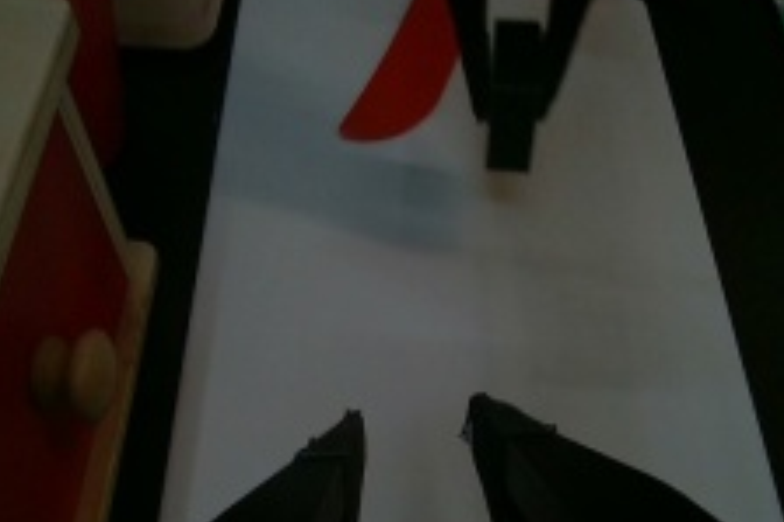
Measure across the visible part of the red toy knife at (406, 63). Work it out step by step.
Physical size ≈ 4.0 cm
Opposite edges: (385, 51), (446, 85)
Size in the image = √((446 − 385)² + (85 − 51)²) = 70 px
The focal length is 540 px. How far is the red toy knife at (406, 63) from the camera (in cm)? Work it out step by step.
Distance from the camera = focal length × physical size / size in the image = 540 × 4.0 / 70 = 30.9 cm
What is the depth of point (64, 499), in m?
0.20
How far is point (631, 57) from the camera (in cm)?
35.2
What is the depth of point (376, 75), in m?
0.32
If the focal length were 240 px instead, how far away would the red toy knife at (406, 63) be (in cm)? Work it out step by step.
Distance from the camera = focal length × physical size / size in the image = 240 × 4.0 / 70 = 13.7 cm
